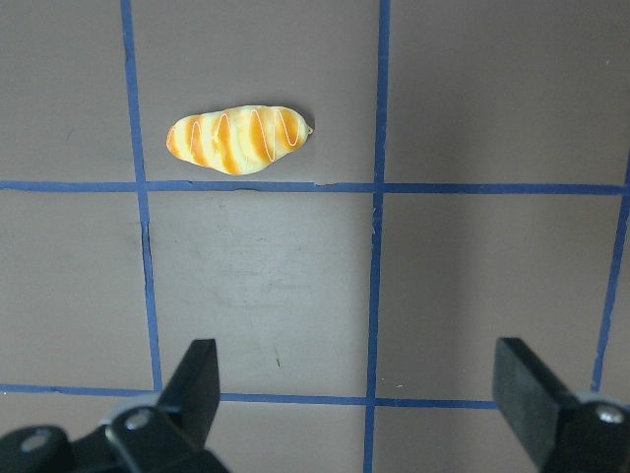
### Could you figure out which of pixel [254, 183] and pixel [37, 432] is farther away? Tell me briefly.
Looks like pixel [254, 183].

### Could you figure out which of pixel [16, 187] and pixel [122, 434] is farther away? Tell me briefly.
Looks like pixel [16, 187].

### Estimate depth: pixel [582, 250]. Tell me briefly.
Looks like 460 mm.

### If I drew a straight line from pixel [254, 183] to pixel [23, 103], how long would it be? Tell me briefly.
roughly 243 mm

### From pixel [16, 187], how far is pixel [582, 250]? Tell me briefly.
I'd say 583 mm.

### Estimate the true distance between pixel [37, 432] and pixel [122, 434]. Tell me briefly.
Approximately 17 mm.

